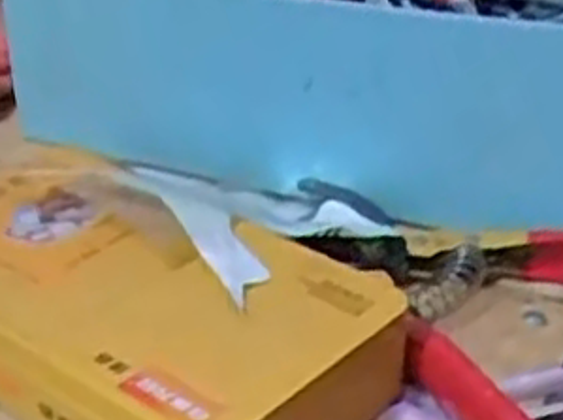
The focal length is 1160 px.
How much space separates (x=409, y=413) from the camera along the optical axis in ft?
1.306

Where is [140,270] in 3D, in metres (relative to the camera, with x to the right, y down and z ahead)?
(-0.051, 0.022, 0.412)

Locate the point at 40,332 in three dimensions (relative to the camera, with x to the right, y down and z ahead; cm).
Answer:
(-7.9, 4.0, 37.4)

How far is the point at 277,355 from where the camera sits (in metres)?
0.364

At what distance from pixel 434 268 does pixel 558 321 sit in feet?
0.167

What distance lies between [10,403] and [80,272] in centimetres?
5.2

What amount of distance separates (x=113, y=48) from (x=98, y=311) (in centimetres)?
14.7

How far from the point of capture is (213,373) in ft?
1.163

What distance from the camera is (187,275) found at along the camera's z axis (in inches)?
16.03

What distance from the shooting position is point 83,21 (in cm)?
48.2

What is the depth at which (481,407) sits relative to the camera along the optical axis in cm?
38.3

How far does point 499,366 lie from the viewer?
1.382ft

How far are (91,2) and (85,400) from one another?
0.627 ft

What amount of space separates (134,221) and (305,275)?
0.231ft

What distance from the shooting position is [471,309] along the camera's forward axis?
0.448 meters

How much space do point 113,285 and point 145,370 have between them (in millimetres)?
54

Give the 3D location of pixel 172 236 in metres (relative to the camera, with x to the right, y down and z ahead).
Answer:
(-0.039, 0.009, 0.415)

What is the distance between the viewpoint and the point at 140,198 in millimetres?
433
